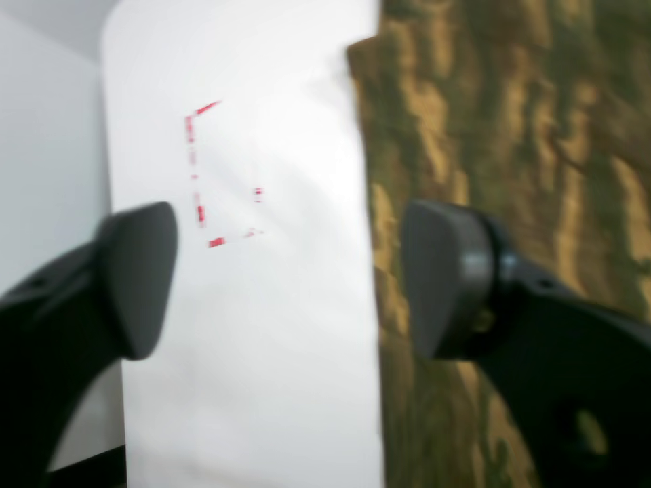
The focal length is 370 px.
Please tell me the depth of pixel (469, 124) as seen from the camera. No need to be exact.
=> The depth is 10 in.
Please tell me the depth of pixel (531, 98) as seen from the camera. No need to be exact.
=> The depth is 10 in.
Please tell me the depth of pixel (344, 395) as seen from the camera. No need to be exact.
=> The depth is 11 in.
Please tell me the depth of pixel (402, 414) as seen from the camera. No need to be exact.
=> The depth is 10 in.
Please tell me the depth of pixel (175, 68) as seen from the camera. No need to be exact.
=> The depth is 17 in.
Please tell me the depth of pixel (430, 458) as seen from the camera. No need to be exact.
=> The depth is 10 in.
